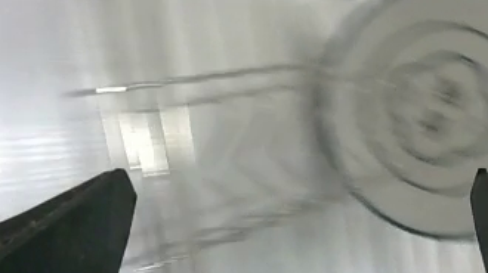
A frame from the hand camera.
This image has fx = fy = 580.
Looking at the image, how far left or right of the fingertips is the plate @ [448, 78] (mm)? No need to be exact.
The sideways correction needed to align the end effector with the plate @ [448, 78] is 105 mm right.
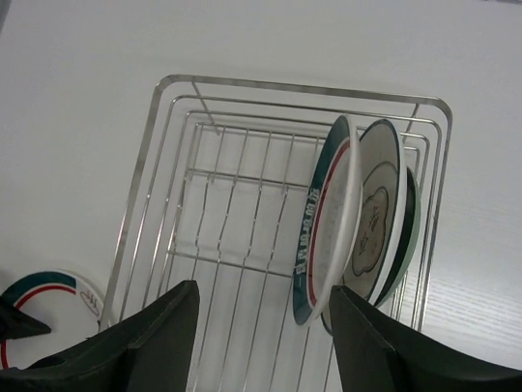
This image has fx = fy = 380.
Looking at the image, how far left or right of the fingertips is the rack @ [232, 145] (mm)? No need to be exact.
The sideways correction needed to align the end effector with the rack @ [232, 145] is 41 mm left.
